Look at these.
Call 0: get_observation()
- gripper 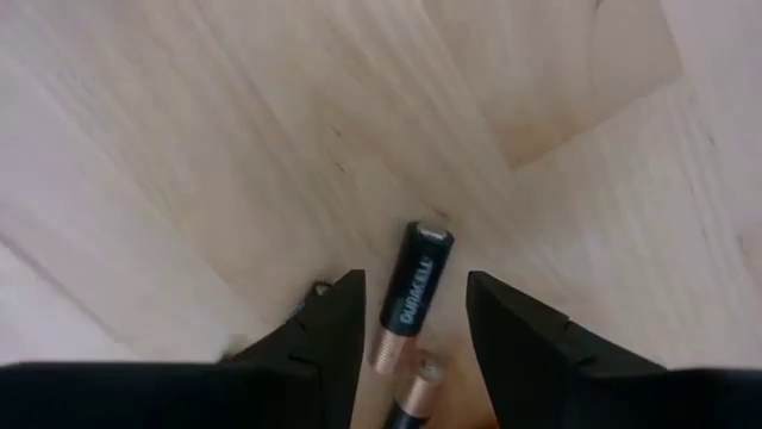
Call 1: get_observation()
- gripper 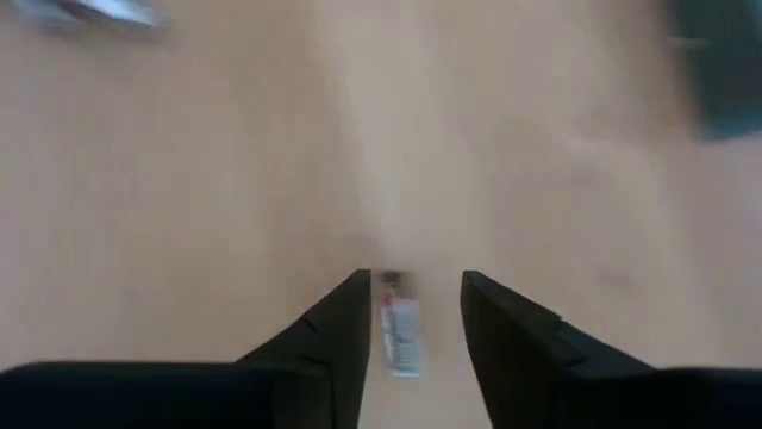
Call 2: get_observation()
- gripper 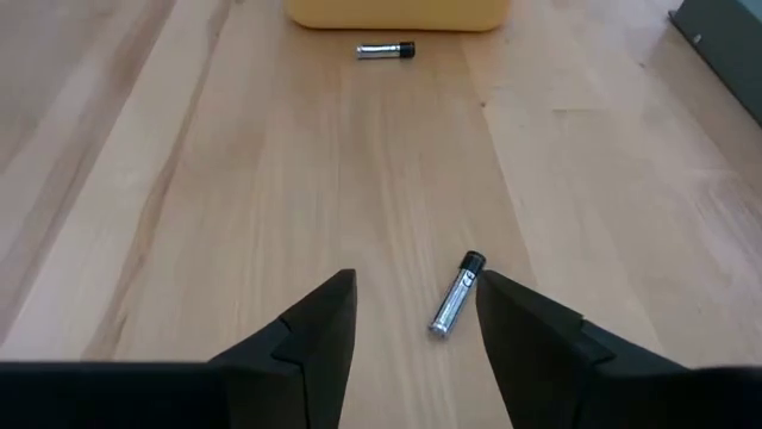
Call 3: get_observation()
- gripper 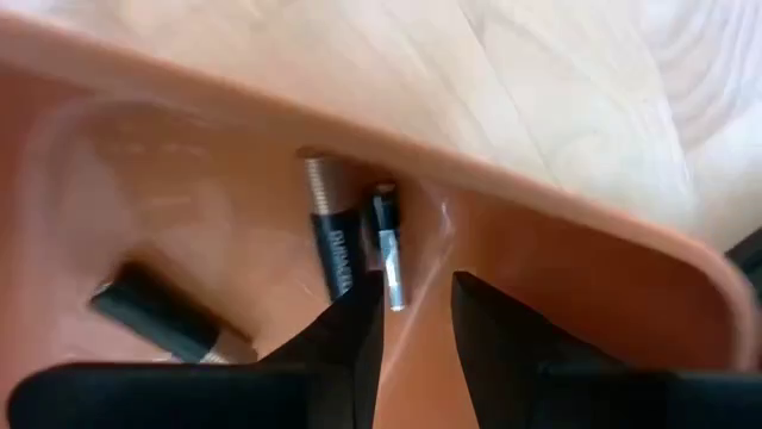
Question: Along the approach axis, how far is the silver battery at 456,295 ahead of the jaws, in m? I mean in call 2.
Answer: 0.052

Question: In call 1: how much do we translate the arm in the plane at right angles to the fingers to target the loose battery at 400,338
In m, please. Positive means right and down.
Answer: [-0.004, +0.048]

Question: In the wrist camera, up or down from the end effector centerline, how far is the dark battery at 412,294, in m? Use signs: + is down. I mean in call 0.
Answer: +0.004

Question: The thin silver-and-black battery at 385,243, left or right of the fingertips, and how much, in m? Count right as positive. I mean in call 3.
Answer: -0.010

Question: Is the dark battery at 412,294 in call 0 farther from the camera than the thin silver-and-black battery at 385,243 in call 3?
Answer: No

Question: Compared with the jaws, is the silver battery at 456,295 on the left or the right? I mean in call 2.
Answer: right

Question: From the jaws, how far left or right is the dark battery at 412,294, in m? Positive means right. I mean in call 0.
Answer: -0.002

